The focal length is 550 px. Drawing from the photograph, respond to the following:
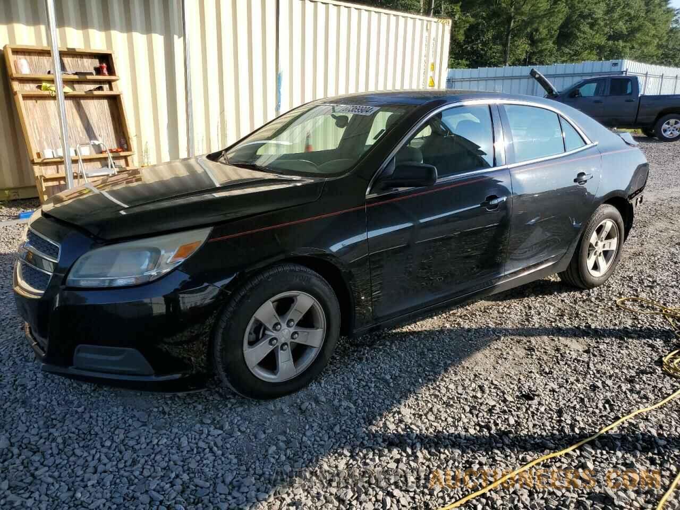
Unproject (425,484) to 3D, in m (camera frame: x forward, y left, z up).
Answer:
(2.37, -0.37, -0.99)

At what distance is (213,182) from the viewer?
10.4 feet

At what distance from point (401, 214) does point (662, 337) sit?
7.05ft

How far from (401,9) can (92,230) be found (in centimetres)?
3924

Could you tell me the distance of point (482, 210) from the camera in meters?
3.52

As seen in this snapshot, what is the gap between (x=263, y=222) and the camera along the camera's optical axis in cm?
275

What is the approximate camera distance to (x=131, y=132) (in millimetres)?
7387

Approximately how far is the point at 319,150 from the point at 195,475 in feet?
7.08

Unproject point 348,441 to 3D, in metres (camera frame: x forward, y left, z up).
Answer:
(2.64, -0.04, -0.89)

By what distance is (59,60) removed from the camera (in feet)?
19.2

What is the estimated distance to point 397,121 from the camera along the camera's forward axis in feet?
11.1

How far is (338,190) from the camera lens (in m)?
3.02

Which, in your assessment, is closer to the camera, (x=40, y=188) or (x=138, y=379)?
(x=138, y=379)

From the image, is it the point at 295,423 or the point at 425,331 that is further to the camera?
the point at 425,331

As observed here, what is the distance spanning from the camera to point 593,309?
14.0 ft

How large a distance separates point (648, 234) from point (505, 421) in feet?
15.6

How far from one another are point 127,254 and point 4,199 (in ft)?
17.7

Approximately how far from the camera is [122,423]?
272 centimetres

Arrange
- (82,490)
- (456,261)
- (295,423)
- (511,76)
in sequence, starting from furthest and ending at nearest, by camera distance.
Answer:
1. (511,76)
2. (456,261)
3. (295,423)
4. (82,490)

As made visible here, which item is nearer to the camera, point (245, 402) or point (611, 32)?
point (245, 402)

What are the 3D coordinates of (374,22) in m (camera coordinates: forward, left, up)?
(9.45, -0.59, 4.00)

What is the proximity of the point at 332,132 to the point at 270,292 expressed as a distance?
1528 millimetres

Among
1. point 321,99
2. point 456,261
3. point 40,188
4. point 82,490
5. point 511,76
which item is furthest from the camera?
point 511,76
